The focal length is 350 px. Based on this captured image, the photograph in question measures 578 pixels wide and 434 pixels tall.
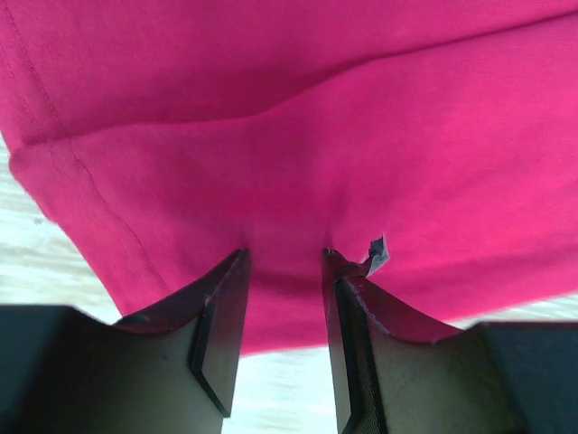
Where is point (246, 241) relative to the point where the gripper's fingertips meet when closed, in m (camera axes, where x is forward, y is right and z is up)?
(-0.005, -0.015, 0.008)

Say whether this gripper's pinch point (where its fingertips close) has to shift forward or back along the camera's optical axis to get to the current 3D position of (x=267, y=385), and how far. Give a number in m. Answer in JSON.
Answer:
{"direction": "forward", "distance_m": 0.041}

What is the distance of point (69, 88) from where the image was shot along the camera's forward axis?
0.12m

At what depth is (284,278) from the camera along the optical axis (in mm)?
154

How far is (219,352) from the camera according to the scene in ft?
0.31

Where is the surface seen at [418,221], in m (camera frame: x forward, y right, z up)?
(0.145, 0.053, -0.002)

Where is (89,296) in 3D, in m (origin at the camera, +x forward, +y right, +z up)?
(0.159, -0.091, -0.036)

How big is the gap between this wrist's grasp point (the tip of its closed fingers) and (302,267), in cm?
0.9

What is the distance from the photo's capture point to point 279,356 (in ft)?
0.59

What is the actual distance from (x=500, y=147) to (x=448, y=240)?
0.04 meters

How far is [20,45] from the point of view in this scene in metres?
0.11

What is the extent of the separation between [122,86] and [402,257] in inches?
4.98

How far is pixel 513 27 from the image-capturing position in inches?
4.53

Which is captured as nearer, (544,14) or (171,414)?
(171,414)

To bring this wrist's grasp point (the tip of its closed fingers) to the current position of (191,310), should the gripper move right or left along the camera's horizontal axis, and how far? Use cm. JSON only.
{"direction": "left", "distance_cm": 2.1}

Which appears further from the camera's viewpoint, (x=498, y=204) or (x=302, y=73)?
(x=498, y=204)

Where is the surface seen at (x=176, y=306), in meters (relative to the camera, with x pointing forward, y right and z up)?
(0.086, -0.028, -0.022)

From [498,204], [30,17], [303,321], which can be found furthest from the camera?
[303,321]

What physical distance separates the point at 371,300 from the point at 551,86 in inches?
4.06

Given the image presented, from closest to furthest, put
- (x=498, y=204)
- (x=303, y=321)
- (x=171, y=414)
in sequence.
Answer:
(x=171, y=414), (x=498, y=204), (x=303, y=321)

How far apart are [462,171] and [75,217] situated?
0.495 ft

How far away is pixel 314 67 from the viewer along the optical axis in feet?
0.38

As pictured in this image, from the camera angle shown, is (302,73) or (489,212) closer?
(302,73)

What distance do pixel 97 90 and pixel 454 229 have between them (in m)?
0.15

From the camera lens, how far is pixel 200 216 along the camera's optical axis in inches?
5.40

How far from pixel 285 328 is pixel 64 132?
0.398 ft

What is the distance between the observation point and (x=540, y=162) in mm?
136
